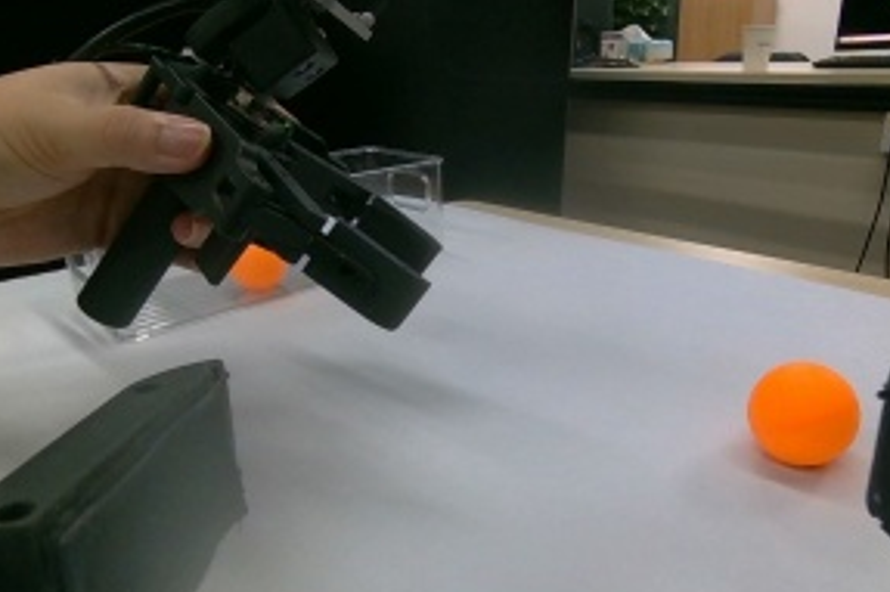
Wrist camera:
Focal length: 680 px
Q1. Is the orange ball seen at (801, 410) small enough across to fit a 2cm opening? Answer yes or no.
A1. No

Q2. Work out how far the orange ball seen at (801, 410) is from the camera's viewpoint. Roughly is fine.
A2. 24cm

